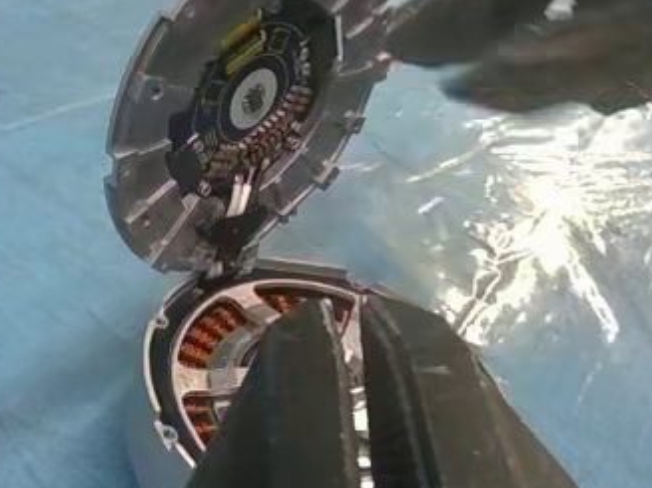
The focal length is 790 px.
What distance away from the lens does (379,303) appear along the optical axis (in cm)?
9.4

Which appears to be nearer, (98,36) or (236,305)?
(236,305)

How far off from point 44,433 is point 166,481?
3.9 centimetres

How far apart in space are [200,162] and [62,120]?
0.150 m

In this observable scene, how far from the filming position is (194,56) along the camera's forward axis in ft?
0.491

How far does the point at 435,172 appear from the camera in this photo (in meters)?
0.369

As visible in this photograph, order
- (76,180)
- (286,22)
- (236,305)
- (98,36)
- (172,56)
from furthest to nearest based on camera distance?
(98,36)
(76,180)
(236,305)
(286,22)
(172,56)

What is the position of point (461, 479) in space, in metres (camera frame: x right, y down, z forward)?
(0.011, 0.020, 0.068)

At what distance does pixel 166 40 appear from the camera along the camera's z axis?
140 mm

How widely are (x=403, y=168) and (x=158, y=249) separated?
0.197 m

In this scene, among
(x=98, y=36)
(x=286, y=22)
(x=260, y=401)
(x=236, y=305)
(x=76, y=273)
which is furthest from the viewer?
(x=98, y=36)

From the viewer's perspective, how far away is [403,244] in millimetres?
313

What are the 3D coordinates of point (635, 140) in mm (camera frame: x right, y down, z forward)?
(184, -62, 486)

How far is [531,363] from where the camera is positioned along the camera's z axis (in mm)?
284

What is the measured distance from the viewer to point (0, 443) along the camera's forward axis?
0.181 m

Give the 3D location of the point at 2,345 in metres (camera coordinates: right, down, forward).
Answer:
(-0.087, 0.028, 0.205)

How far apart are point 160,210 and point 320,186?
4.9 centimetres

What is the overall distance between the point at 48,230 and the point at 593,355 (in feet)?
0.660

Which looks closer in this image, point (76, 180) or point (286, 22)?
point (286, 22)

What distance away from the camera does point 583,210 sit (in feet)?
1.278

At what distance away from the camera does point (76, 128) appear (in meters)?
0.301

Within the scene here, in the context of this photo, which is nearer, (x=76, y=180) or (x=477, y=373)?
(x=477, y=373)
